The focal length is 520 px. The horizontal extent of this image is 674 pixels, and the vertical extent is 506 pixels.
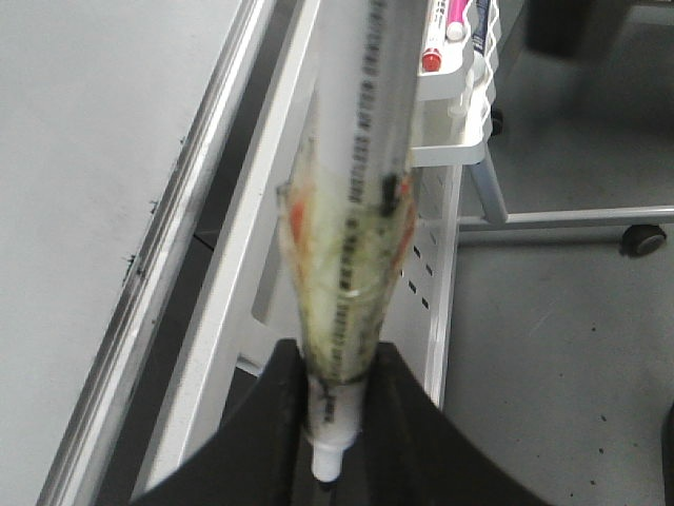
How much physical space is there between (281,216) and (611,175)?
3.469ft

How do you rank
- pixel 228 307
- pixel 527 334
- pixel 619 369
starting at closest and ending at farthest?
pixel 228 307, pixel 619 369, pixel 527 334

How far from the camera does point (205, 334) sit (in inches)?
9.31

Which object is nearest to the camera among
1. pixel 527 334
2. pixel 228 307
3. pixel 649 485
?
pixel 228 307

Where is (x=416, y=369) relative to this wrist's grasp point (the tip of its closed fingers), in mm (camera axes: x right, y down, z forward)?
(79, 104, 404)

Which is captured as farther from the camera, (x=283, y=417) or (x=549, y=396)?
(x=549, y=396)

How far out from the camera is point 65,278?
175 millimetres

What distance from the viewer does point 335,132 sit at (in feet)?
0.256

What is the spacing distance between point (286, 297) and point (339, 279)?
217 millimetres

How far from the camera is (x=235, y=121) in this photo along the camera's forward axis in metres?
0.261

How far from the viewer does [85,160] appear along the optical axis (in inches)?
7.22

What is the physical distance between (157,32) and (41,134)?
0.238 ft

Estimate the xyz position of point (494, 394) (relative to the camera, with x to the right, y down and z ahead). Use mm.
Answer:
(270, 280, 900)

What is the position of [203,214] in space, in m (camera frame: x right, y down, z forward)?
(-0.061, -0.008, 0.236)

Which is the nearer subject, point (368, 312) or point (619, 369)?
point (368, 312)

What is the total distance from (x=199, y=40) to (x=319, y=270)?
186 millimetres

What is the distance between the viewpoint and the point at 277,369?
3.82 inches

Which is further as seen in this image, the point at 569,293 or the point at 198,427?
the point at 569,293

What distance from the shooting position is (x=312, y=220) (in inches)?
3.46

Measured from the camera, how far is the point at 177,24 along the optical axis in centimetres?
22.7

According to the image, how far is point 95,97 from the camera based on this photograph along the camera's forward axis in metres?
0.188

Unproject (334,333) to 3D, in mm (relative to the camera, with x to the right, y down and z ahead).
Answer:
(-1, 19, 97)

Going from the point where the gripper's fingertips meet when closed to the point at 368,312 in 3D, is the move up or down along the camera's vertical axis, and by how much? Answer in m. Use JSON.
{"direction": "up", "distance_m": 0.018}

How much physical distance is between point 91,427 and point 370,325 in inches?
5.17

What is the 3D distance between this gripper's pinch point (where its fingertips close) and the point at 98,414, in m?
0.109

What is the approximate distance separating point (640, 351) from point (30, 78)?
3.066 feet

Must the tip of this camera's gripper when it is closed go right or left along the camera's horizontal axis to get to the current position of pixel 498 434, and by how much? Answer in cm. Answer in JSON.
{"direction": "right", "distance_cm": 26.9}
